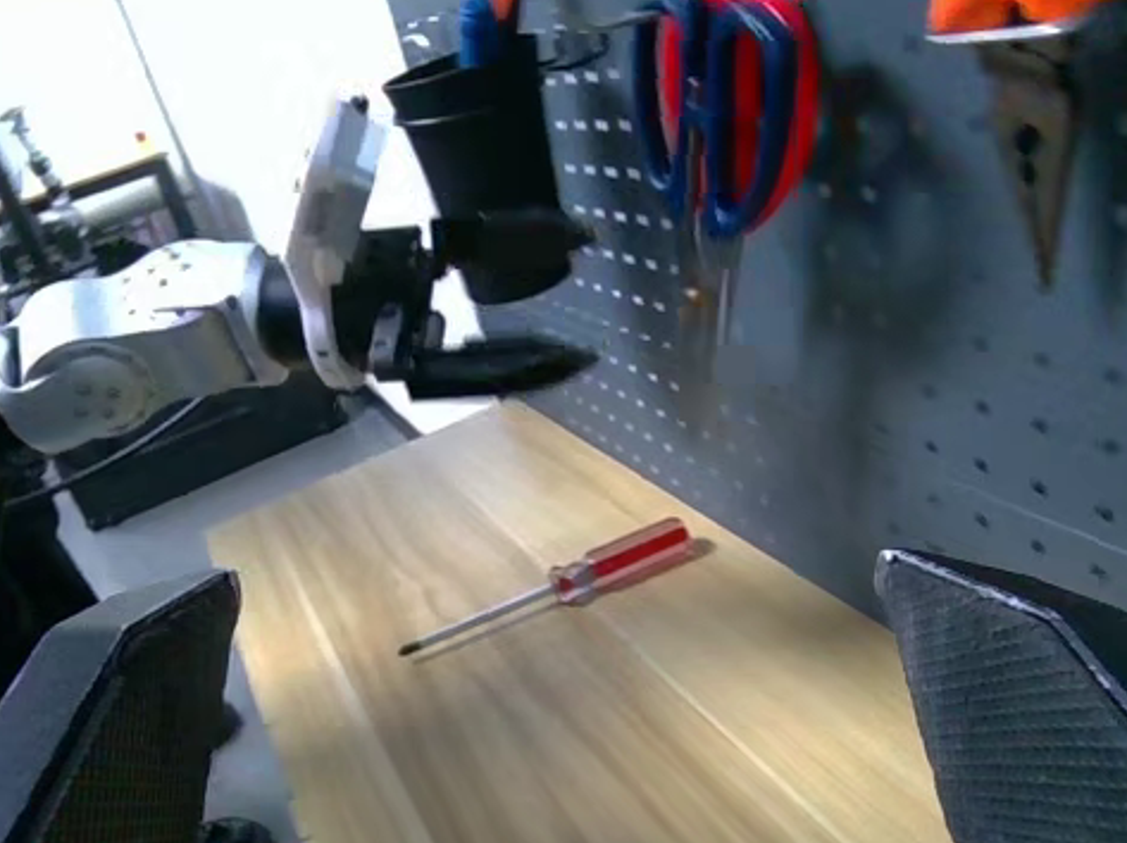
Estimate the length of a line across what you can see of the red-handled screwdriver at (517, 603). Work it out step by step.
True span ≈ 18.3 cm
Edges: (398, 652), (687, 534)
Apparent span = √((687 - 398)² + (652 - 534)²) = 312 px
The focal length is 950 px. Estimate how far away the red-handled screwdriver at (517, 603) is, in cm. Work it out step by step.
Distance = focal length · true span / apparent span = 950 · 18.3 / 312 = 55.7 cm
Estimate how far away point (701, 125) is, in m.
0.350
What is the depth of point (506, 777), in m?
0.435
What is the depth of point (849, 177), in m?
0.353
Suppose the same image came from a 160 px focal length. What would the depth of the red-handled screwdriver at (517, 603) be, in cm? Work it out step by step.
Distance = focal length · true span / apparent span = 160 · 18.3 / 312 = 9.4 cm
